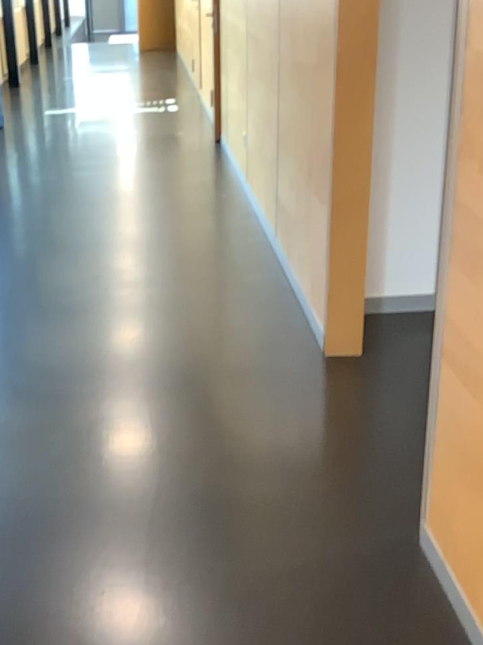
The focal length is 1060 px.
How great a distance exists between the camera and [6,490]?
128 inches

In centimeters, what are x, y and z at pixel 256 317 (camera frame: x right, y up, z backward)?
(6, 2, -485)

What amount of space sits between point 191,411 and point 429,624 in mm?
1493

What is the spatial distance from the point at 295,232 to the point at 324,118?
39.1 inches

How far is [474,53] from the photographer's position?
2.34 m

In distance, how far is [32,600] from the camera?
105 inches

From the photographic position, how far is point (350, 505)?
10.4 ft

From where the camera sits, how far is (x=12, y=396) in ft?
13.0

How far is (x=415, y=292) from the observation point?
487cm

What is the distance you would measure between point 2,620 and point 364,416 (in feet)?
5.44

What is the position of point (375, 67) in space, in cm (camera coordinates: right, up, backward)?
(54, 102, -446)

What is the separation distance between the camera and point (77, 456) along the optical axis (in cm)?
348

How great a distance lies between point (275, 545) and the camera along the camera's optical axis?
295cm

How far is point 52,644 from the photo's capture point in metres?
2.49

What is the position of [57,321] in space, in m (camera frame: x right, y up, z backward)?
(-0.84, 0.00, -4.80)
